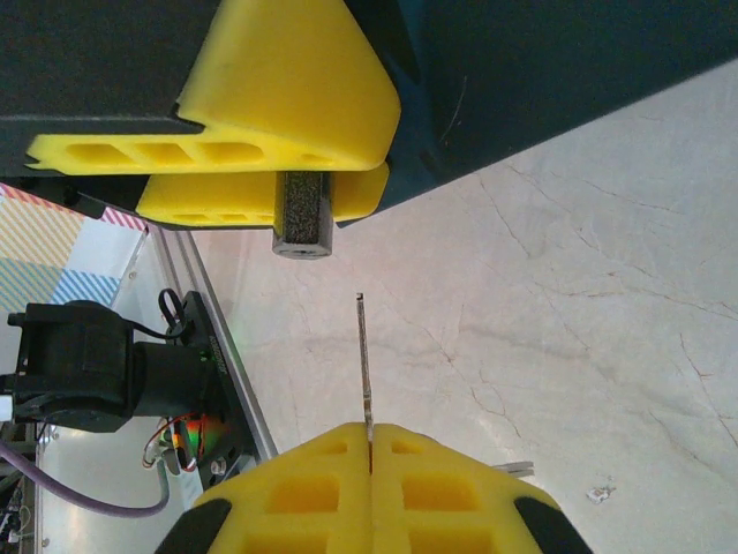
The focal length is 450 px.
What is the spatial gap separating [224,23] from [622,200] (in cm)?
18.5

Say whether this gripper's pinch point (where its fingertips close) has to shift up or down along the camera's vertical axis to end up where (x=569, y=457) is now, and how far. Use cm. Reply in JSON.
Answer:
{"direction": "down", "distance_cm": 4.0}

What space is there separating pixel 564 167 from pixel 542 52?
16.2cm

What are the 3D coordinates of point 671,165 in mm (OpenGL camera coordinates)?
(126, 46, -183)

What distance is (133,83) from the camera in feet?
0.207

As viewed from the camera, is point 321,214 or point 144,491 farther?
point 144,491

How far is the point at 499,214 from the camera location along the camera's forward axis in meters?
0.236

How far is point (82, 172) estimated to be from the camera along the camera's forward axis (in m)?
0.081

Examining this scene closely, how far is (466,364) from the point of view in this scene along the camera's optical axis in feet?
0.761

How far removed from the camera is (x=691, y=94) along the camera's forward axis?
18.3 cm

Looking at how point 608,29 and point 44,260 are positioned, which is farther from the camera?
point 44,260

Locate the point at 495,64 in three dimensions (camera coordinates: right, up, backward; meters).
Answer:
(0.022, 0.036, -0.076)

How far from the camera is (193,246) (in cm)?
50.9

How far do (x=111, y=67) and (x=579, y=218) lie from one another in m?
0.196

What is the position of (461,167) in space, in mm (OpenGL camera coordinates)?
(20, 22, -91)

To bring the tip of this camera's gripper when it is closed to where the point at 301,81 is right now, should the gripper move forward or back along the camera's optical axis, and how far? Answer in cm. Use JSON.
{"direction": "back", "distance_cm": 2.1}

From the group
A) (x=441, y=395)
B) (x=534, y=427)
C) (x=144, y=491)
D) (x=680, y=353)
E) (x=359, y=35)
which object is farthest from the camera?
(x=144, y=491)

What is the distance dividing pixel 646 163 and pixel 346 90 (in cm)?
16.7

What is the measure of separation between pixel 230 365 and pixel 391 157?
1.097 feet

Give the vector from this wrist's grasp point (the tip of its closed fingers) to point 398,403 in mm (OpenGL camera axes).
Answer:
(18, -36, -166)

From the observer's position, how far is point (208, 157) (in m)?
0.077

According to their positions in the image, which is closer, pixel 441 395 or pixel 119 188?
pixel 119 188

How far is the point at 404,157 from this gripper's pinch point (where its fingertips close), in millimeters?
64

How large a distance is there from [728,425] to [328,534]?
0.164 m

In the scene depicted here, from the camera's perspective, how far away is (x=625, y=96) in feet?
0.206

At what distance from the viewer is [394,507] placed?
6.1 cm

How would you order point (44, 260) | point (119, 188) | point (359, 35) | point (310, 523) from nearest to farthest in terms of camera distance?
point (310, 523) < point (359, 35) < point (119, 188) < point (44, 260)
